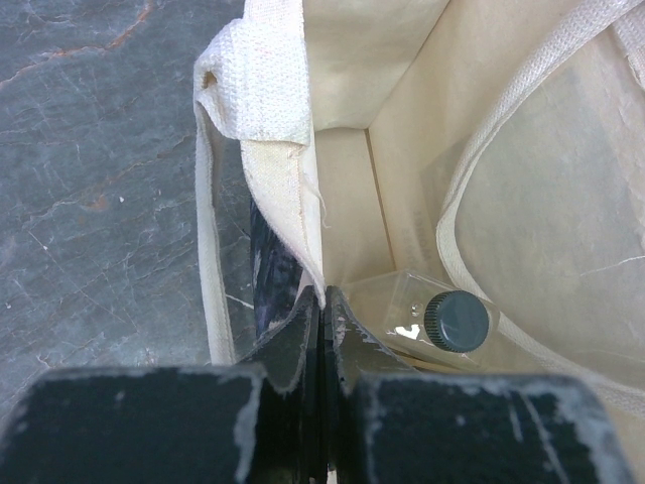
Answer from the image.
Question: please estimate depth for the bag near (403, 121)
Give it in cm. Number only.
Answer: 34

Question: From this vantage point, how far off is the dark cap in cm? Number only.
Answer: 22

